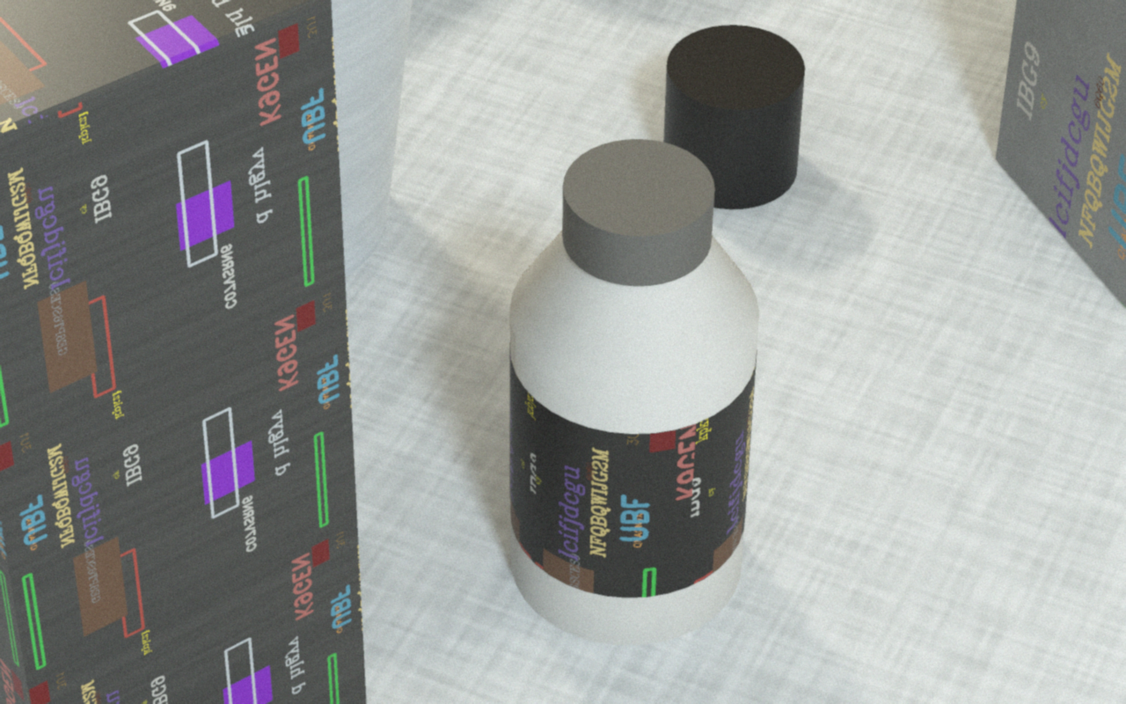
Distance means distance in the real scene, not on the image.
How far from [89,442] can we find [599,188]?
12.2 centimetres

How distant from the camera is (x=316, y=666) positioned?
0.633 m

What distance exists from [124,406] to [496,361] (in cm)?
19.5

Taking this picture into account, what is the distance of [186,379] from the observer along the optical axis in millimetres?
561

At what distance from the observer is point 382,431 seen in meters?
0.722

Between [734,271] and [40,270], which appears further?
[734,271]

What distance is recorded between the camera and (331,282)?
0.570 m

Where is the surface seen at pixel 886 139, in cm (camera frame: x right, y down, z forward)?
(8.2, -5.4, 80.2)

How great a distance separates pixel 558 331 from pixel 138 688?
0.109 metres

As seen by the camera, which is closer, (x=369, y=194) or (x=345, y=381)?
(x=345, y=381)

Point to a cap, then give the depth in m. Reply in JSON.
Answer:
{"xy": [737, 110], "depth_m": 0.759}

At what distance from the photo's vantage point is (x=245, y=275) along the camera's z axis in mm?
555

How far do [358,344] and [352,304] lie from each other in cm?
1.4

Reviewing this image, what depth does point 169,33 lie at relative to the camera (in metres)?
0.520

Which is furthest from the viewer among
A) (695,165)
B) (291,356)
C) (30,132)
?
(695,165)

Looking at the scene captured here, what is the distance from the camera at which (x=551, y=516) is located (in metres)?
0.656

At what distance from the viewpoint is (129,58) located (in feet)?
1.689

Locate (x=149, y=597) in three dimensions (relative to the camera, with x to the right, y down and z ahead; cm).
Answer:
(-7.8, 4.6, 58.9)
